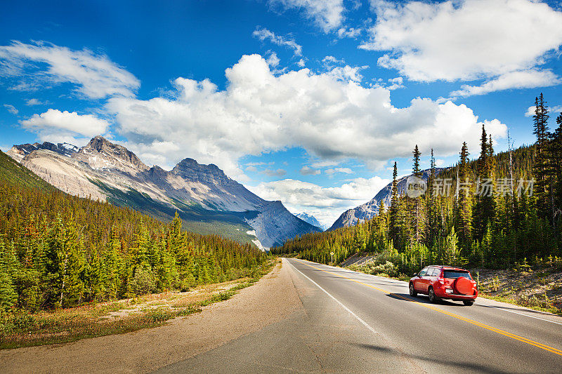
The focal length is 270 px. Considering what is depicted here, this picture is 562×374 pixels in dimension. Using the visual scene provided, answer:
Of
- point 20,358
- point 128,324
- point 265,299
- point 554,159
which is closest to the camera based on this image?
point 20,358

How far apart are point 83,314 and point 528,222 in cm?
4398

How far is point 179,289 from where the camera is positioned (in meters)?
37.1

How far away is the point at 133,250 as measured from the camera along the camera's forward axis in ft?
116

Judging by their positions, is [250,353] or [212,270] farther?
[212,270]

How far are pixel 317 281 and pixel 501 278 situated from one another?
56.8ft

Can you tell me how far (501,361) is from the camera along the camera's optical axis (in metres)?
6.04

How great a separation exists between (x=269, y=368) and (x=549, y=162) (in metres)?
50.4

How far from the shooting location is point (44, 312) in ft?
65.3

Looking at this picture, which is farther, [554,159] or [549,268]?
[554,159]

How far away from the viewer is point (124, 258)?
115 feet

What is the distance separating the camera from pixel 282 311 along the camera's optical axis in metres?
12.5

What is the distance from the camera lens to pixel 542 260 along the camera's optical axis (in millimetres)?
25641

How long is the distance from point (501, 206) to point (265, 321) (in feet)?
162

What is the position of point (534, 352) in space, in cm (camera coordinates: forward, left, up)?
(663, -629, -410)

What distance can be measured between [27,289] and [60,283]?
2.43m

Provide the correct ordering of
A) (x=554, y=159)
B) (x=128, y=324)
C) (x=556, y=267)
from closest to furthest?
(x=128, y=324) < (x=556, y=267) < (x=554, y=159)

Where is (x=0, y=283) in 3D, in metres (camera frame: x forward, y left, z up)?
(19.05, 19.96, -6.84)

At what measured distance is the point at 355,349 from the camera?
690 centimetres

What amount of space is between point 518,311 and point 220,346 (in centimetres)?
1438

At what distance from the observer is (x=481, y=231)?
46688 mm

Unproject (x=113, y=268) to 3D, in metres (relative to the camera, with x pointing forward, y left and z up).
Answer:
(29.70, 18.58, -9.04)

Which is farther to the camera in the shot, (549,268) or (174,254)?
(174,254)
